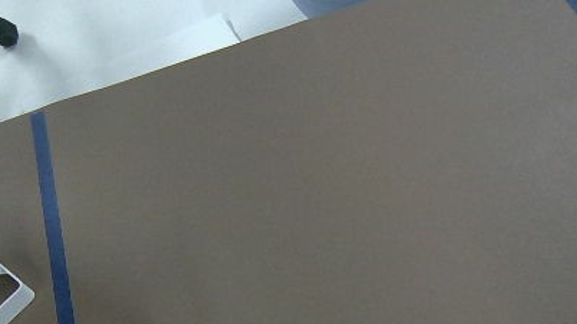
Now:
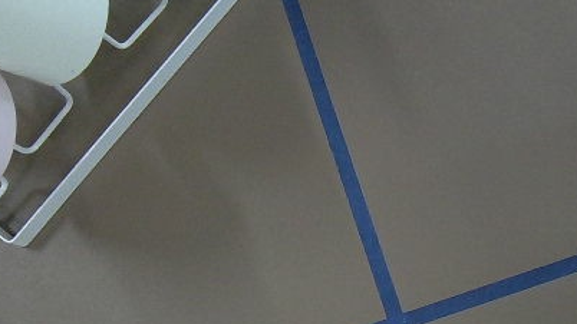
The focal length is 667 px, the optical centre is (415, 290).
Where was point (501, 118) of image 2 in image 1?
out of view
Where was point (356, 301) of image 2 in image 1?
out of view
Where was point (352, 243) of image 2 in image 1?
out of view
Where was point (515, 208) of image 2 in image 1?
out of view
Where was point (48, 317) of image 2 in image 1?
out of view
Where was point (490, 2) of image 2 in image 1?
[272, 307]
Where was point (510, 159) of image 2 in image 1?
out of view
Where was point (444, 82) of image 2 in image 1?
out of view
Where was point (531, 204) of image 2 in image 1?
out of view
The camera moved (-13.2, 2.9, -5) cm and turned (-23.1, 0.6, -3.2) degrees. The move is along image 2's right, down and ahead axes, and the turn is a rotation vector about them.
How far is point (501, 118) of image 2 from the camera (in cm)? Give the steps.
In image 1: out of view, so can't triangulate
Depth ≈ 40.9 cm
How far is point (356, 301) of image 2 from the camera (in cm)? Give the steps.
In image 1: out of view, so can't triangulate
Depth ≈ 40.2 cm
